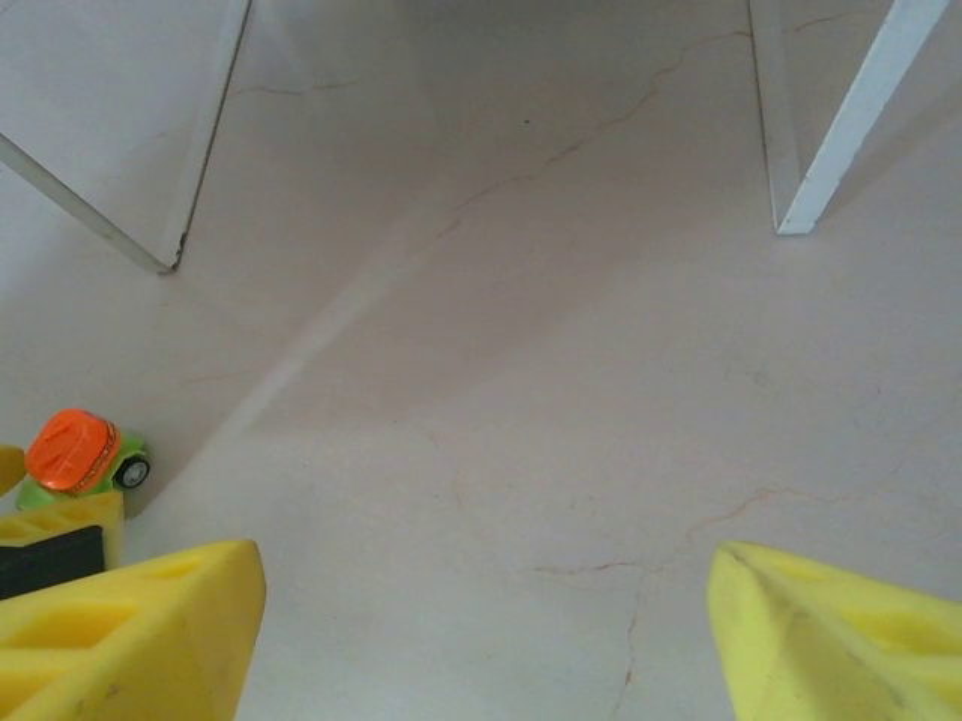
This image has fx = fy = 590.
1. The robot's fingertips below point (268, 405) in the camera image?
yes
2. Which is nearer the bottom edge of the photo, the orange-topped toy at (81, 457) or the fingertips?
the fingertips
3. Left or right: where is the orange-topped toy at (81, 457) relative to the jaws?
left
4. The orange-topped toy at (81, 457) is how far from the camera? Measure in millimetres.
219 mm
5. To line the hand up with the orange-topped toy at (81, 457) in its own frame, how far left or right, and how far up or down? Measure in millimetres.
150 mm left, 58 mm down
